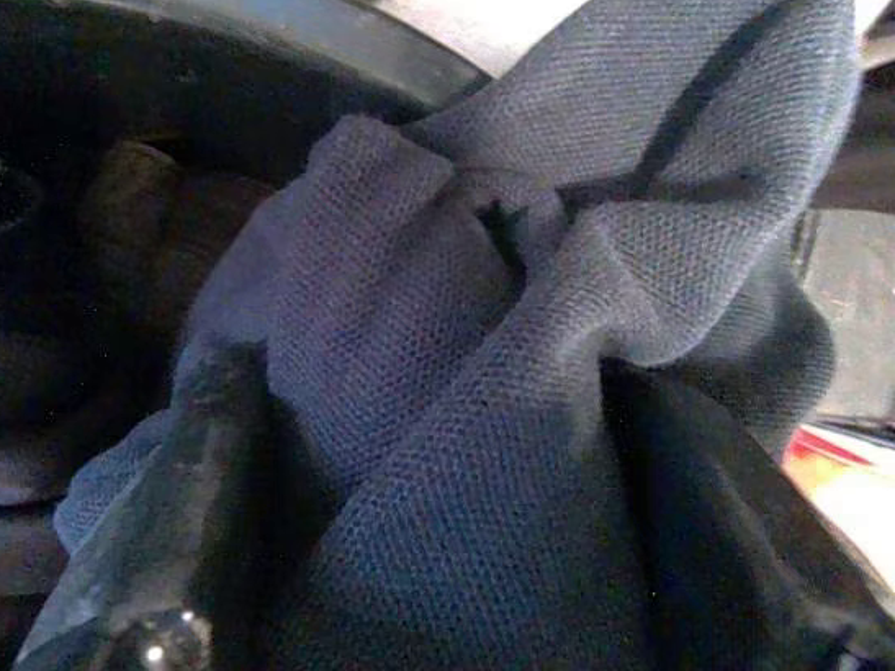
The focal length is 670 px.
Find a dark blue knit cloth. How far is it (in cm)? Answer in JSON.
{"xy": [439, 287], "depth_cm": 7.8}
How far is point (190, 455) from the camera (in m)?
0.069
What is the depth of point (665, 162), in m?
0.092
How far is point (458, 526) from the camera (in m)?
0.067
